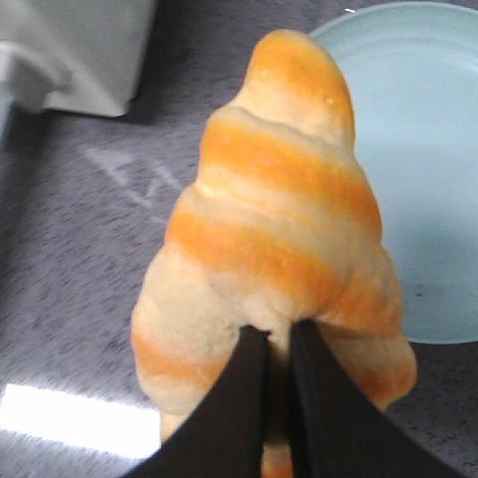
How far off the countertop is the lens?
It's 11.3 inches up.

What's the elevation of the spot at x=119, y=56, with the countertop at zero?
It's 2.2 inches up.

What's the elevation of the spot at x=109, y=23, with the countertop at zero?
It's 2.9 inches up.

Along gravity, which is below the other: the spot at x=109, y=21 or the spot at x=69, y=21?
It's the spot at x=109, y=21.

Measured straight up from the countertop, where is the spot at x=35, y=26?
It's 4.4 inches up.

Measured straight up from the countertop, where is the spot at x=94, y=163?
Its height is 0.0 inches.

